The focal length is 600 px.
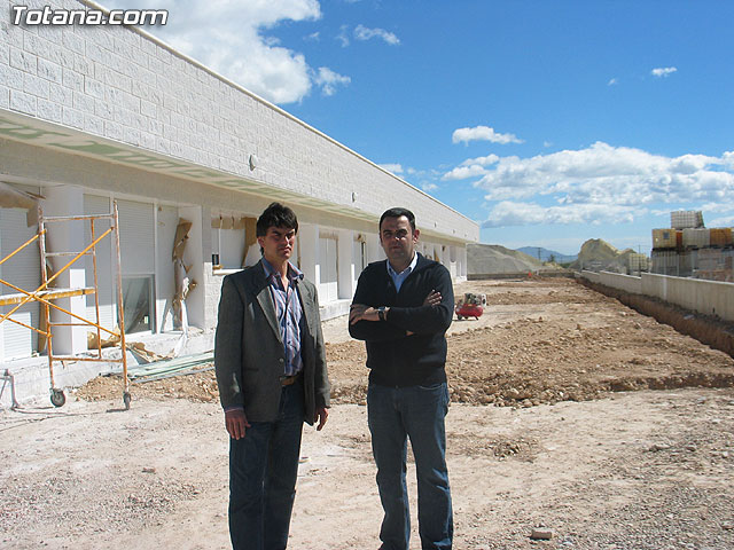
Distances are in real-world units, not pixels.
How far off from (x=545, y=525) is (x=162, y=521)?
260cm

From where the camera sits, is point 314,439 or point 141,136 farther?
point 141,136

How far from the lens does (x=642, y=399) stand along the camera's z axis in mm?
7293

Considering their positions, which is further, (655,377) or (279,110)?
(279,110)

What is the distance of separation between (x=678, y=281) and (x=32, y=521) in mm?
19088

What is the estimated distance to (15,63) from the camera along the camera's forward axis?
6852 millimetres

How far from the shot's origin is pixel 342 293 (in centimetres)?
2169

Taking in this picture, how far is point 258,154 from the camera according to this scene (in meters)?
12.9

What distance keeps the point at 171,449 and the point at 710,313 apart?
1458 centimetres

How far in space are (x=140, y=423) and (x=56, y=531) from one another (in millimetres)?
2743

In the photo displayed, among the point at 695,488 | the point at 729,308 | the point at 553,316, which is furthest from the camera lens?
the point at 553,316

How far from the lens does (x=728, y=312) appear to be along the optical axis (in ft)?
45.8

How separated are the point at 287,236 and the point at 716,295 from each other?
14.9 m

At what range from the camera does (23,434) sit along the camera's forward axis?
6.28 metres

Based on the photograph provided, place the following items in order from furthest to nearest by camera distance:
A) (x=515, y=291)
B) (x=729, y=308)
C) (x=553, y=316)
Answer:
(x=515, y=291)
(x=553, y=316)
(x=729, y=308)

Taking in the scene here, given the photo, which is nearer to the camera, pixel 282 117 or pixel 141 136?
pixel 141 136

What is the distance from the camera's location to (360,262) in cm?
2364

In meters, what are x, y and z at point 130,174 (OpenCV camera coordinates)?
(-4.02, -1.70, 10.09)

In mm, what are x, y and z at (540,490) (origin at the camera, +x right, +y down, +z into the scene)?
(1314, 1635, 4500)

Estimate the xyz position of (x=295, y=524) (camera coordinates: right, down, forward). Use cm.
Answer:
(-49, 170, 405)

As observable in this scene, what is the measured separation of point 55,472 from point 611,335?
1165 centimetres

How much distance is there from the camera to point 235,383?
9.72ft

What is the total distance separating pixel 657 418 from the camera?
6.30 metres
